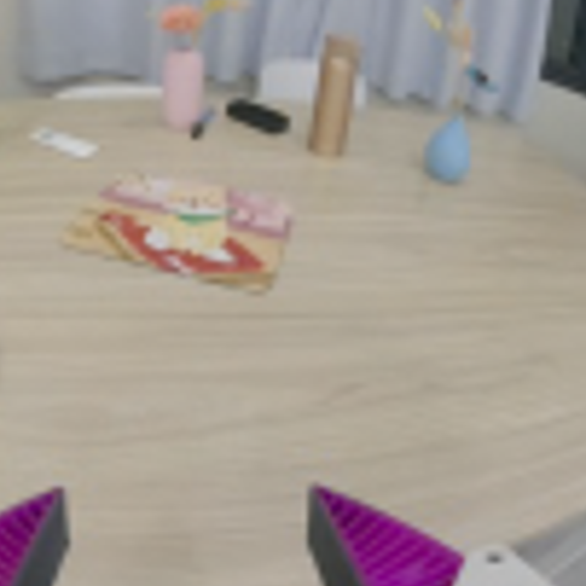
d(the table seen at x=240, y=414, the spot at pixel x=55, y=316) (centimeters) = 21
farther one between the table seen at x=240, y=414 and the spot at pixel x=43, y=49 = spot at pixel x=43, y=49
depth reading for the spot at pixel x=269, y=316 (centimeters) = 52
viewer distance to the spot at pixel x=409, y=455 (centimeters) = 41
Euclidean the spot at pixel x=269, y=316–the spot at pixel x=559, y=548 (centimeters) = 99
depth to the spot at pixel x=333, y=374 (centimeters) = 47
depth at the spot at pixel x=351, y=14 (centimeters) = 139
